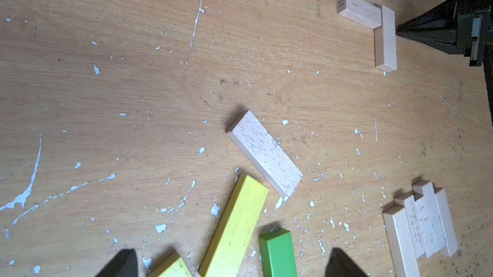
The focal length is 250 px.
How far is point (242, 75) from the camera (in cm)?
26.5
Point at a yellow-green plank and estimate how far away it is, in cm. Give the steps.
Pixel: (221, 262)
Endpoints: (217, 224), (250, 237)
Apparent span = √((250 − 217)² + (237 − 224)²) = 35 px
True span ≈ 3.3 cm
Depth = focal length × true span ÷ apparent span = 250 × 3.3 ÷ 35 = 23.6 cm
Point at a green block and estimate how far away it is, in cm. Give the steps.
Pixel: (276, 243)
Endpoints: (263, 271), (296, 267)
Apparent span = √((296 − 263)² + (271 − 267)²) = 33 px
True span ≈ 3.3 cm
Depth = focal length × true span ÷ apparent span = 250 × 3.3 ÷ 33 = 25.0 cm
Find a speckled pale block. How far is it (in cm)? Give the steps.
Pixel: (248, 133)
Endpoints: (236, 120), (295, 187)
Apparent span = √((295 − 236)² + (187 − 120)²) = 89 px
True span ≈ 9.1 cm
Depth = focal length × true span ÷ apparent span = 250 × 9.1 ÷ 89 = 25.6 cm
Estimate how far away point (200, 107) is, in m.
0.239
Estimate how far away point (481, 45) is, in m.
0.314
